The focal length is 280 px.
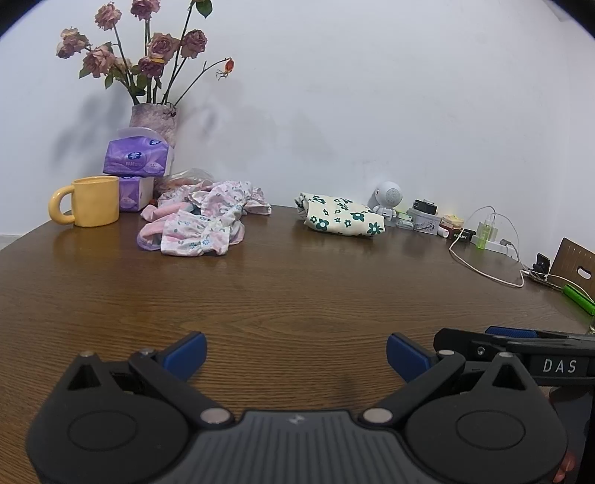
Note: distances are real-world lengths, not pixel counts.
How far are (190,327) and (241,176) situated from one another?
599 mm

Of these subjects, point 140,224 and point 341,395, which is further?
point 140,224

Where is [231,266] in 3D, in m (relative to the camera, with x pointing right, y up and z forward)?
(-0.080, 0.004, 0.328)

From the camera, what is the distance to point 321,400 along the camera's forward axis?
16.5 centimetres

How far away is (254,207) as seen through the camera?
0.604 m

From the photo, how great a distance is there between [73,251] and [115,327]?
0.633ft

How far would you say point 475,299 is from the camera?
37.1cm

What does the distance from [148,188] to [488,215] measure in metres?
1.192

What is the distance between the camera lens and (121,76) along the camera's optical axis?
416 millimetres

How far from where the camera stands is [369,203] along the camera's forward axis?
0.831m

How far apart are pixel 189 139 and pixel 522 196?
1.375 m

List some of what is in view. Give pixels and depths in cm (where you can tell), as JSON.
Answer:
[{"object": "white cable", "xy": [481, 272]}, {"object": "yellow mug", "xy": [90, 201], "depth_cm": 35.3}, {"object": "wooden table", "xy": [297, 297], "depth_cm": 28.7}]

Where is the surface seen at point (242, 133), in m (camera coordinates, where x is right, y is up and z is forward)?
(-0.151, 0.366, 0.677)

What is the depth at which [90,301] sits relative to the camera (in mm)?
202

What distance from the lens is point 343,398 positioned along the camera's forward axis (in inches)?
6.63

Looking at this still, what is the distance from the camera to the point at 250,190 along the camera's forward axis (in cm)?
44.3

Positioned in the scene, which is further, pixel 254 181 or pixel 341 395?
pixel 254 181

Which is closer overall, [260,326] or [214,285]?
[260,326]
